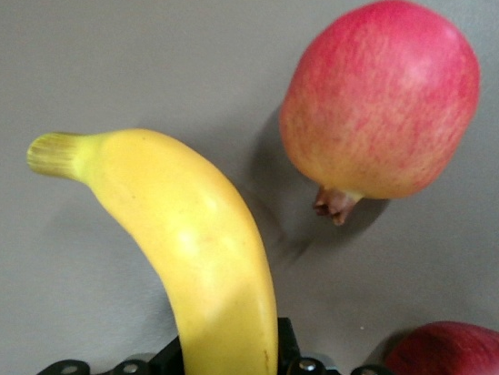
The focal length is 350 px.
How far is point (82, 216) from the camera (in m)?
0.191
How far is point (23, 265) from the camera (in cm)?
19.3
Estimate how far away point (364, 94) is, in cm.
11.5
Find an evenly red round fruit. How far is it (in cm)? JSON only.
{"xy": [380, 103], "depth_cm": 11.4}
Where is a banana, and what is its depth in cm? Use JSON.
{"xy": [188, 218], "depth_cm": 11.2}
